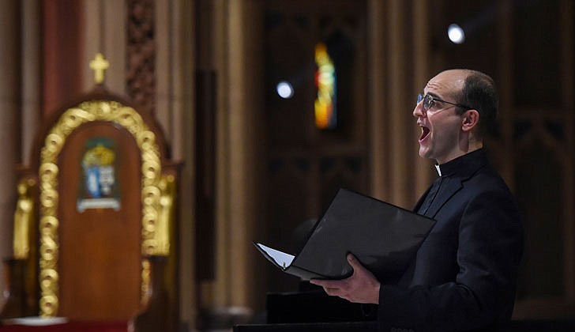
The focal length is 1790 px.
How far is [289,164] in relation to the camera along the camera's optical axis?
1348 centimetres

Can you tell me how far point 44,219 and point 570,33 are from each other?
464 cm

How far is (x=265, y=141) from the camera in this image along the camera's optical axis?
13359mm

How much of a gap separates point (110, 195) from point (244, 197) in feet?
6.22

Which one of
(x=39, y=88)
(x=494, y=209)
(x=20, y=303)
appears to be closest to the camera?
(x=494, y=209)

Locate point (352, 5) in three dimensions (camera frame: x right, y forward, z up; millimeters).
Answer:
(491, 13477, 1206)

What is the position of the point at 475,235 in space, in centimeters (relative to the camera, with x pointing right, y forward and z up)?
(40, 385, -15)

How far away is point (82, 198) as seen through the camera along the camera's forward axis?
10773 millimetres

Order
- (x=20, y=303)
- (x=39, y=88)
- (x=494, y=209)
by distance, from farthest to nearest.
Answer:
(x=39, y=88) > (x=20, y=303) > (x=494, y=209)

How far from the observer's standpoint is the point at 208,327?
12195 millimetres

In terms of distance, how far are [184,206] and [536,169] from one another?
302 centimetres

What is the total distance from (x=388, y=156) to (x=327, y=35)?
45.9 inches

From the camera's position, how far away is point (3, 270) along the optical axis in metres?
11.8

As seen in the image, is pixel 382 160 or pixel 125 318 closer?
pixel 125 318

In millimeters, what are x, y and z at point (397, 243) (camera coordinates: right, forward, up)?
(240, 3893, -169)

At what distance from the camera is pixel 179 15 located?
12039 mm

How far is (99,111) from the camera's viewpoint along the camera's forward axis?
35.3 feet

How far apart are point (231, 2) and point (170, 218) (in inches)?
95.6

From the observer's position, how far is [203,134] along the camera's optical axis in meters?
12.5

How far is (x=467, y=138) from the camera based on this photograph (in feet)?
13.9

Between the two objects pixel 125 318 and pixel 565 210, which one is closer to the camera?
pixel 125 318

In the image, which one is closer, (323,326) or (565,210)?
(323,326)

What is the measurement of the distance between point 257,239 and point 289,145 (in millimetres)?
896
